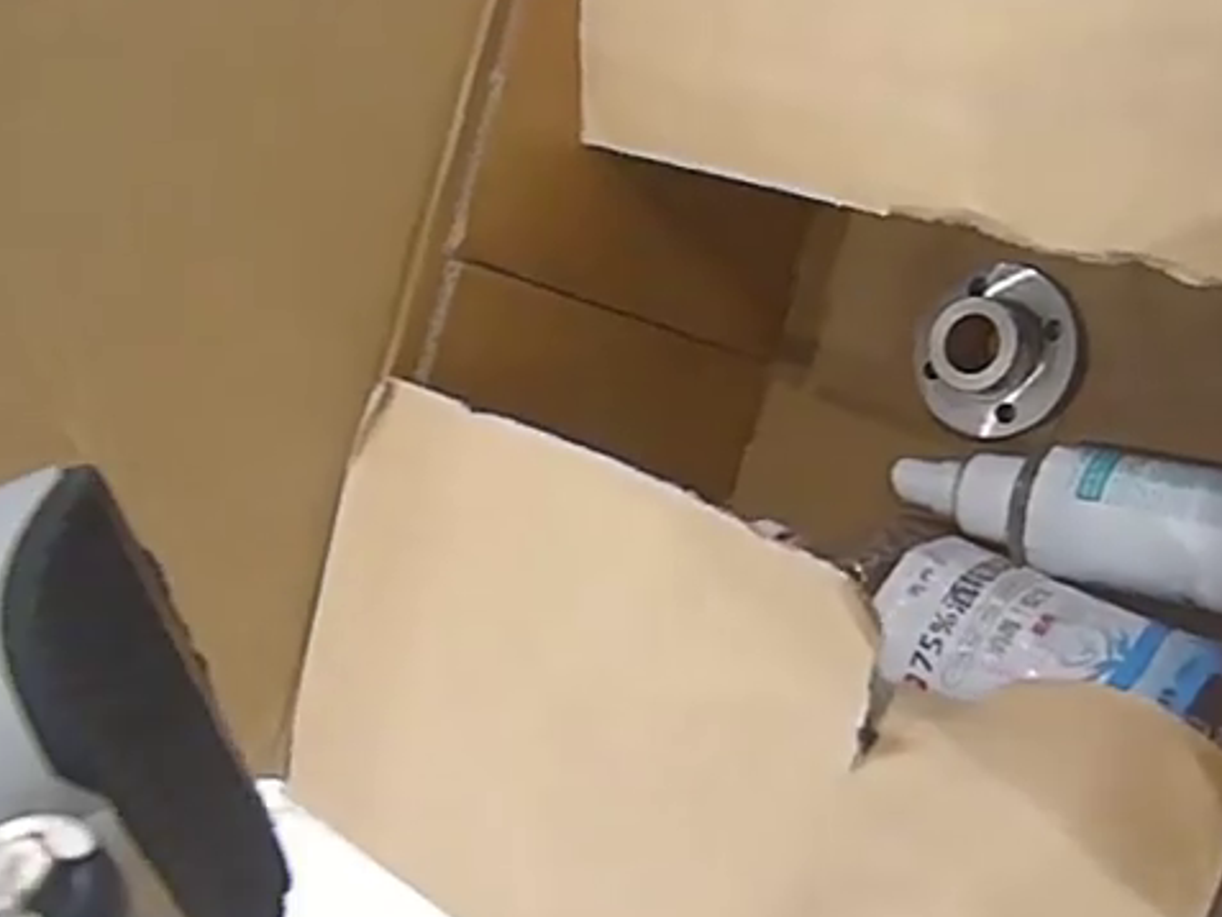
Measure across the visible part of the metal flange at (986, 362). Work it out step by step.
Physical size ≈ 5.4 cm
Edge pixels: (920, 392), (1079, 321)
Size in pixels = √((1079 - 920)² + (392 - 321)²) = 174 px
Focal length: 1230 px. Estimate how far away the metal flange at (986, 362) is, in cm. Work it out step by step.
Depth = focal length × physical size / size in pixels = 1230 × 5.4 / 174 = 38.2 cm
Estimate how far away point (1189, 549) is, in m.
0.315
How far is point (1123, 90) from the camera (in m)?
0.242
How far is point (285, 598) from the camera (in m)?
0.321
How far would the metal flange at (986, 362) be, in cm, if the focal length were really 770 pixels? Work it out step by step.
Depth = focal length × physical size / size in pixels = 770 × 5.4 / 174 = 23.9 cm
